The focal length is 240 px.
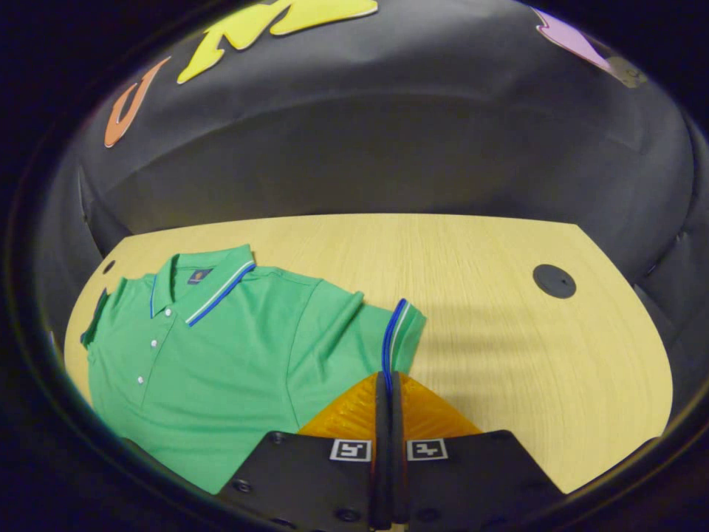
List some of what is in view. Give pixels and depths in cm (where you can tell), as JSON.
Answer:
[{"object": "round black cable cover", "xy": [554, 281]}, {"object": "wooden table", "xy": [505, 347], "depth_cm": 13.5}, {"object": "green polo shirt", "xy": [224, 355]}]

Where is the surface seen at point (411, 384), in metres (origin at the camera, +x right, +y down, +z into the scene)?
(0.030, 0.077, 0.116)

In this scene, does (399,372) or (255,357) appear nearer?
(399,372)

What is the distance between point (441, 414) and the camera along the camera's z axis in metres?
0.083

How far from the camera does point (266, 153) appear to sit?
27.8 cm

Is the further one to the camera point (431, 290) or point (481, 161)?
point (481, 161)

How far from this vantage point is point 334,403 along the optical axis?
0.101 metres

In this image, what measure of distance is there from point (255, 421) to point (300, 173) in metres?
0.318

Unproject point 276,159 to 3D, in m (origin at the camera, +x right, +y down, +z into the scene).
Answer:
(-0.112, -0.165, 0.284)

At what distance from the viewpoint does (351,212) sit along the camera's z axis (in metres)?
0.340

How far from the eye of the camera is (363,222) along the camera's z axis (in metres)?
0.308

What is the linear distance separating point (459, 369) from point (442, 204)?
25.7cm

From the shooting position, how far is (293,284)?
0.728 feet

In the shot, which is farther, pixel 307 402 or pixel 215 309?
pixel 215 309

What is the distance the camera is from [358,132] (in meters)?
0.245

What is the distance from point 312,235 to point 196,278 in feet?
0.541

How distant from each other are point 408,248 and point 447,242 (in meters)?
0.047

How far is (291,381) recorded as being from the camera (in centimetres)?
14.3
